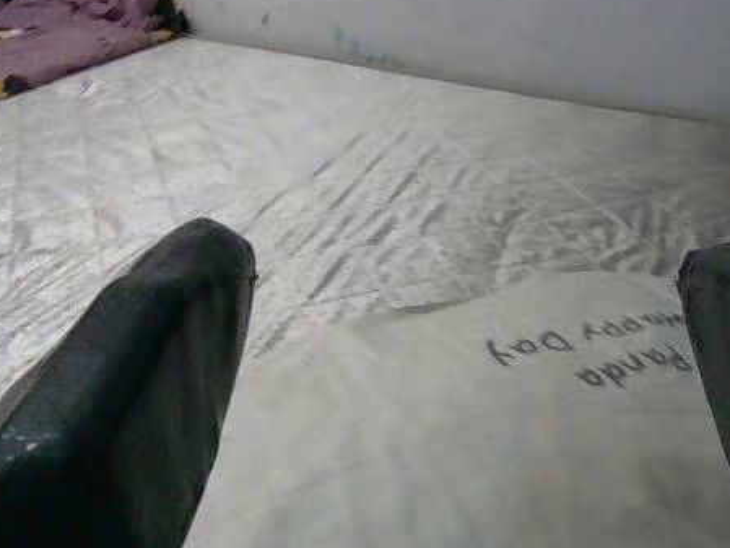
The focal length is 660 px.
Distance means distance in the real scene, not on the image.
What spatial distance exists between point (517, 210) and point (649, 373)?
50.8 centimetres

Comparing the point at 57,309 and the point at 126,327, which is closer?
the point at 126,327

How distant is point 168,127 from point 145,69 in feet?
1.038

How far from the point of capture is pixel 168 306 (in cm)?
7.3

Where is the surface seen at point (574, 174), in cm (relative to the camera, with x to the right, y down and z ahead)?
(32.2, -15.2, 98.7)

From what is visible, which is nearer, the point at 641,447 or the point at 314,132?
the point at 641,447

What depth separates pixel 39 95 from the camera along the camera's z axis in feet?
4.048

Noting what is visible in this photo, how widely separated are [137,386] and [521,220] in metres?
0.851

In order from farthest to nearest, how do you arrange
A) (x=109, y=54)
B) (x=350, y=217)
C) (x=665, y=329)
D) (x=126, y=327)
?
(x=109, y=54)
(x=350, y=217)
(x=665, y=329)
(x=126, y=327)

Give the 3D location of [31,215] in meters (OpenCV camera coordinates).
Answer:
(-0.426, -0.077, 0.883)

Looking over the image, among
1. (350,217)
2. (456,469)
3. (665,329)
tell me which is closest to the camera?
(456,469)

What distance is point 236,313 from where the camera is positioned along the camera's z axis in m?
0.095

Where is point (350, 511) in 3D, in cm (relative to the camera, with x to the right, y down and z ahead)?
(-0.6, 11.6, 33.5)

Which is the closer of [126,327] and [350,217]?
[126,327]

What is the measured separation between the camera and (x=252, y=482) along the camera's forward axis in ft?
1.156

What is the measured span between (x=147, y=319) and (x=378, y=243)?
764mm

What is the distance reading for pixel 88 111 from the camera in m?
1.170

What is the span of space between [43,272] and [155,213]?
0.525 ft

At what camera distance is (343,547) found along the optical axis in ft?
1.058

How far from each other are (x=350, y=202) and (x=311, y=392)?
0.534m

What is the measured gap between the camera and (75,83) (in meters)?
1.283

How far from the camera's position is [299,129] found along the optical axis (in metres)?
1.121

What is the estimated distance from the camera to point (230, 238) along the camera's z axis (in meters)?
0.094
